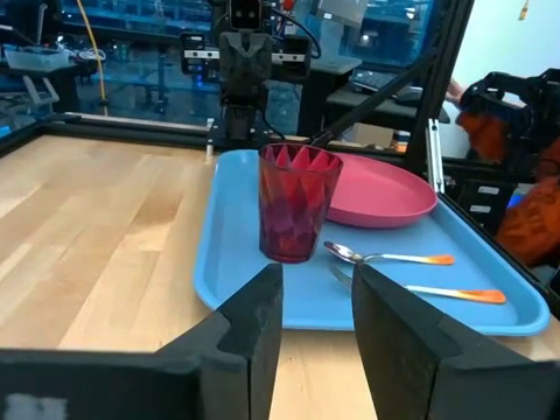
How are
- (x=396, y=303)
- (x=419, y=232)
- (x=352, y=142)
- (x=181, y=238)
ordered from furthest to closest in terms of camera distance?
(x=352, y=142)
(x=419, y=232)
(x=181, y=238)
(x=396, y=303)

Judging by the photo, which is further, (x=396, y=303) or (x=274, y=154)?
(x=274, y=154)

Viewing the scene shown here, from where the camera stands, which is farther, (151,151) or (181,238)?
(151,151)

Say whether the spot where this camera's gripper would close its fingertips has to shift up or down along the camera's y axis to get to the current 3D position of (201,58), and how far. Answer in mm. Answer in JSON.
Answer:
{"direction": "up", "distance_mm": 237}

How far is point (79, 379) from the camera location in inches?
1.38

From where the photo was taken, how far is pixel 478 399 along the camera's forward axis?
4.5cm

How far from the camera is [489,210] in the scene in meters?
0.808

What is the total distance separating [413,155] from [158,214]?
0.518m

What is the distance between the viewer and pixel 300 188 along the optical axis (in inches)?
14.51

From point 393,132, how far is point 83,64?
77.54 inches

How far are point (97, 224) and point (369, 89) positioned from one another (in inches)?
39.59

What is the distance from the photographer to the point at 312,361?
0.294 metres

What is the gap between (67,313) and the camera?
30.6 cm

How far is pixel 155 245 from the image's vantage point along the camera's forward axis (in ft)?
1.361

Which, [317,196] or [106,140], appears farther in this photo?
[106,140]

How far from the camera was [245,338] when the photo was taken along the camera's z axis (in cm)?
6.4

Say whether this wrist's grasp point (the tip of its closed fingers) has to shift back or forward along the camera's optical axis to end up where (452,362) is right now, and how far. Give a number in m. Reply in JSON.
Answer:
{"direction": "back", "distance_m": 0.055}

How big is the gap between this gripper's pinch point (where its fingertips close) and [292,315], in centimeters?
24.0

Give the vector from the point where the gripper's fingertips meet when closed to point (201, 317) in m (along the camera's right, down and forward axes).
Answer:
(-0.078, 0.072, 0.213)

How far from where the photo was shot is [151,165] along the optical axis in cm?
63.6

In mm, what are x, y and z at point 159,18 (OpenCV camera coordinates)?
(-1003, -1594, 3133)

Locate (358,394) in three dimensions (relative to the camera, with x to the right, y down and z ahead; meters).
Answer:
(0.057, 0.133, 0.269)

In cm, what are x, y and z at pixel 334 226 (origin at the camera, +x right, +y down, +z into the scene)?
(7.2, 2.3, 50.6)

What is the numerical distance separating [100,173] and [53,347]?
1.180 ft

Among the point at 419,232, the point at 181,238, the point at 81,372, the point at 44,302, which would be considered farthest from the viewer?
the point at 419,232

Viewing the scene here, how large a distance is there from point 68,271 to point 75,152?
360 millimetres

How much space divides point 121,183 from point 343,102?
0.715 meters
